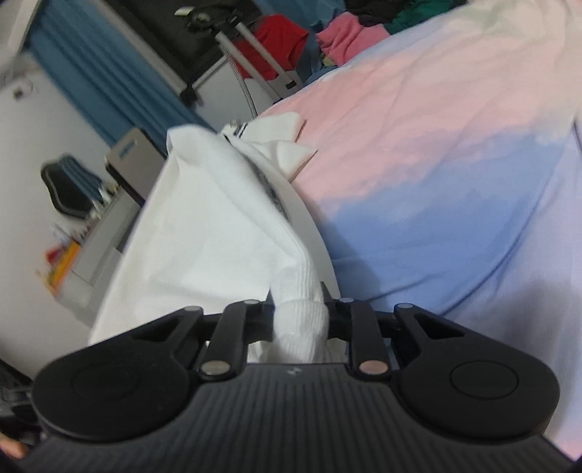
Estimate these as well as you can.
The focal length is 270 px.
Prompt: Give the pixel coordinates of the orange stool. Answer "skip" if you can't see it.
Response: skip

Prompt: Point to the bedsheet. Answer "skip" if you can't see it.
Response: [418, 153]

Prompt: camera to the spot at pixel [153, 47] longer than camera to the spot at pixel [511, 106]? Write 1 for yes and 0 for no.
Response: 1

Prompt: Kindly provide the distance between the spot at pixel [86, 139] and the spot at pixel [75, 289].
Response: 1435 mm

